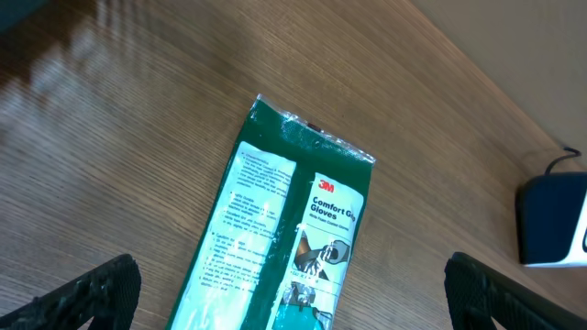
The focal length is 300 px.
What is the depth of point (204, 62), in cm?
25.8
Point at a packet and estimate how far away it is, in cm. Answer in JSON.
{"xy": [263, 280], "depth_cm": 23.0}
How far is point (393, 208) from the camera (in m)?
0.31
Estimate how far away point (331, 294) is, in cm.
24.6
